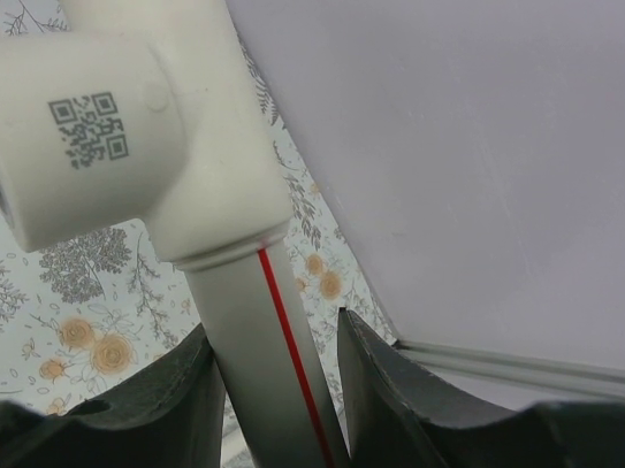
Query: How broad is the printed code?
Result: 0.4 in
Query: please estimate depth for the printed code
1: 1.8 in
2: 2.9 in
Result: 2: 2.9 in
